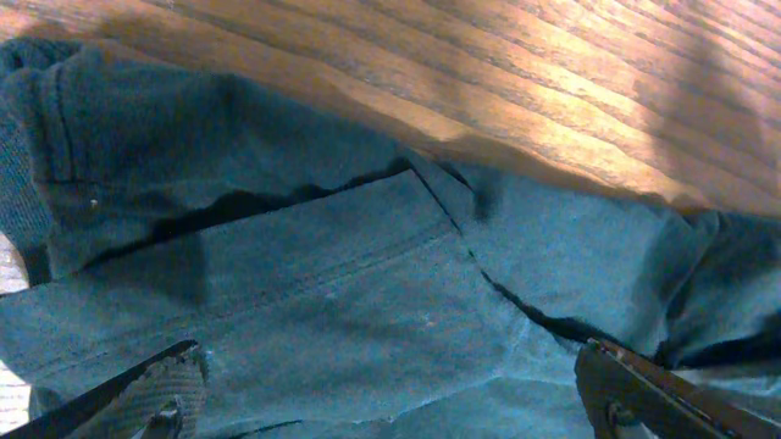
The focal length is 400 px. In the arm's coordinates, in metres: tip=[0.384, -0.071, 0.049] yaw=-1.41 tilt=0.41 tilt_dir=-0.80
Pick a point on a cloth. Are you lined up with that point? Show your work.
Cloth: pixel (388, 284)
Going straight down, the gripper lands at: (351, 296)
Gap right in the picture ≈ 0.014 m
Gap up in the picture ≈ 0.003 m
Picture right, in the arm's axes = (cos(yaw), sin(yaw)) = (cos(-1.41), sin(-1.41)) = (0.160, -0.987)
Picture up, in the arm's axes = (-sin(yaw), cos(yaw)) = (0.987, 0.160)
Move = gap right × picture right + gap up × picture up = 0.014 × (0.160, -0.987) + 0.003 × (0.987, 0.160) = (0.005, -0.013) m
Goal = tip + move = (0.384, -0.071) + (0.005, -0.013) = (0.389, -0.084) m
Distance to move = √(0.005² + (-0.013)²) = 0.014 m
Lined up (within 0.02 m)? 0.014 < 0.02, so yes
